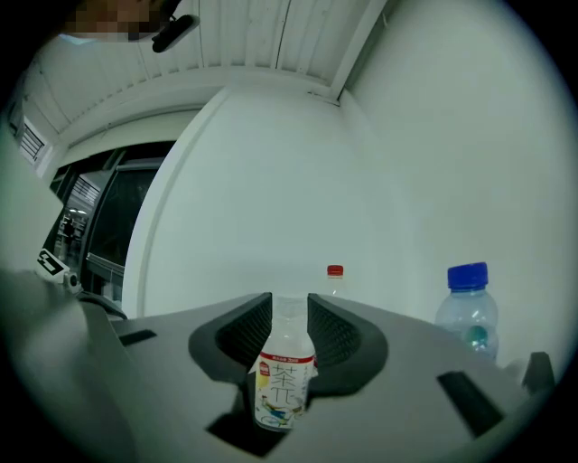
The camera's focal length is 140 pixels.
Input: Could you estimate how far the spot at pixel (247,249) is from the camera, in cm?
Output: about 45 cm
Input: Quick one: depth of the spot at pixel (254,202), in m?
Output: about 0.51 m
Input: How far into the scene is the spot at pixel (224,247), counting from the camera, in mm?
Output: about 436 mm
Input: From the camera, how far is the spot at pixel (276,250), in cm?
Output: about 47 cm
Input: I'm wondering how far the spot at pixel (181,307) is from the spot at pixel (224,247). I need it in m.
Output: about 0.26 m
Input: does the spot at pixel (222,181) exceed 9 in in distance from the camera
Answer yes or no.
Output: yes
